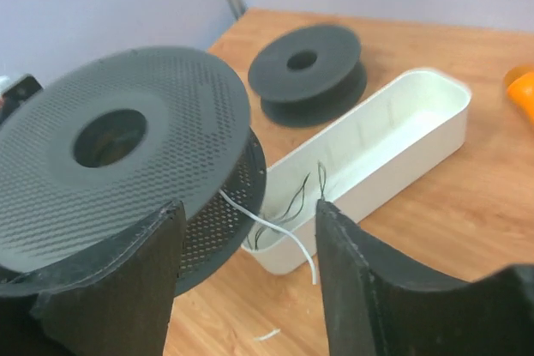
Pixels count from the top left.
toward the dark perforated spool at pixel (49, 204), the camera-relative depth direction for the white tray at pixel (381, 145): closer
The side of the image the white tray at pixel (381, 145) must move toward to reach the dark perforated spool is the left.
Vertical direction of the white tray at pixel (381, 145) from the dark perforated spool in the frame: up
